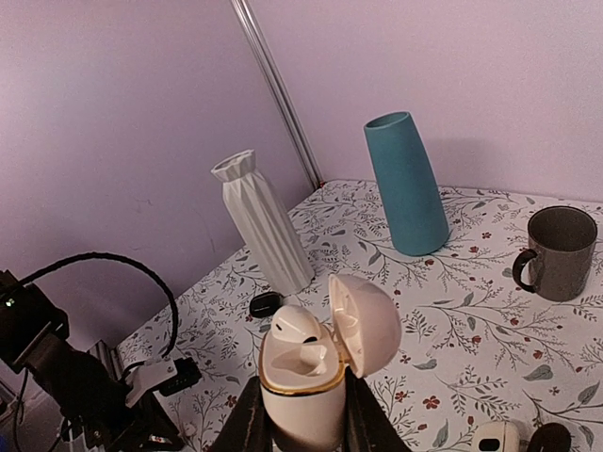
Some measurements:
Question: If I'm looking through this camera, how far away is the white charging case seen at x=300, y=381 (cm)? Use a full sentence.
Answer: The distance from the camera to the white charging case seen at x=300, y=381 is 7.0 cm.

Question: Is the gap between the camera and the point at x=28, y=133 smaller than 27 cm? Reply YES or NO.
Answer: NO.

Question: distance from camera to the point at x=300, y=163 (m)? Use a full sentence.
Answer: From the viewpoint of this photo, the point at x=300, y=163 is 0.927 m away.

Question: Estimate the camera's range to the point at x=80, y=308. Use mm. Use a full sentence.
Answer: The point at x=80, y=308 sits 593 mm from the camera.

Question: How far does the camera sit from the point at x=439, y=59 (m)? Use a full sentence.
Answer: From the viewpoint of this photo, the point at x=439, y=59 is 0.487 m away.

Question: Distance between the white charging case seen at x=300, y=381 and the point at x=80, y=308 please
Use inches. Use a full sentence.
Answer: The distance separating the white charging case seen at x=300, y=381 and the point at x=80, y=308 is roughly 29.2 in.

